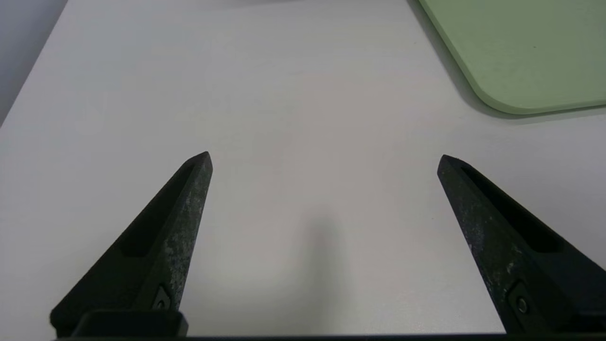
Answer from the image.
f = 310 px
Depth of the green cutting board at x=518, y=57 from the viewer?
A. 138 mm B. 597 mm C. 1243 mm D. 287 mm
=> D
